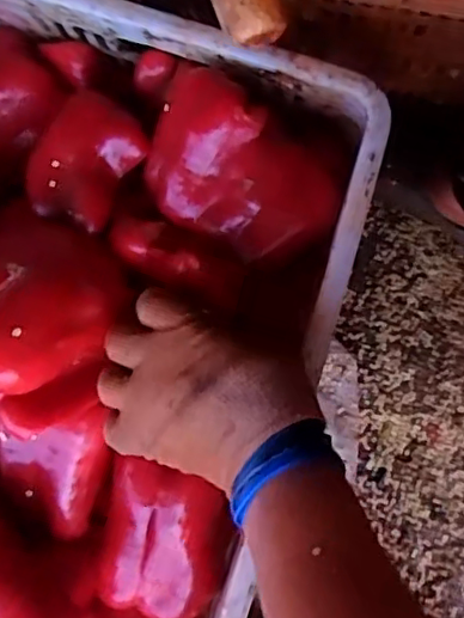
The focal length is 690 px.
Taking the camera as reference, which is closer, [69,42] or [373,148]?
[373,148]

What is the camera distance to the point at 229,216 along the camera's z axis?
1.573 feet

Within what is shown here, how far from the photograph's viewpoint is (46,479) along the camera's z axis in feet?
1.644

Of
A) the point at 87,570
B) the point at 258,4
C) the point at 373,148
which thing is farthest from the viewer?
the point at 87,570

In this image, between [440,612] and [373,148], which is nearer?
[373,148]

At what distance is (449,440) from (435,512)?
0.072 metres

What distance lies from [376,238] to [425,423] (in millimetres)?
200

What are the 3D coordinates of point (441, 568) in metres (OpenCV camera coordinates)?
(0.213, 0.260, 0.721)

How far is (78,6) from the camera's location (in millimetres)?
482

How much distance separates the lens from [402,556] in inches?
28.53

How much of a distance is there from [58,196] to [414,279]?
39.1 cm

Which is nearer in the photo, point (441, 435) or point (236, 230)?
point (236, 230)

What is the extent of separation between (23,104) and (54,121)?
3.2 centimetres

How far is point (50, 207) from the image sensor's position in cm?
52.9

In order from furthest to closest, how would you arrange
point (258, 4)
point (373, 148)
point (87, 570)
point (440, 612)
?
1. point (440, 612)
2. point (87, 570)
3. point (373, 148)
4. point (258, 4)

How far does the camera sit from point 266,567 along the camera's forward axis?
35.3 cm

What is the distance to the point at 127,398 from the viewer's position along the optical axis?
1.375ft

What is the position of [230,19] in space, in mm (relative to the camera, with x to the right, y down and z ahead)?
(-1, -104, 239)

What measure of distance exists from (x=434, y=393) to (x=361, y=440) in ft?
0.298

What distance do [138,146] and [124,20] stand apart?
8.9cm

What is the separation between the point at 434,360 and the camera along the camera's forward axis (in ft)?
2.391

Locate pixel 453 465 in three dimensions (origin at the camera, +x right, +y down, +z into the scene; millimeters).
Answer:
(229, 160, 721)

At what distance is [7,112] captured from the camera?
22.13 inches
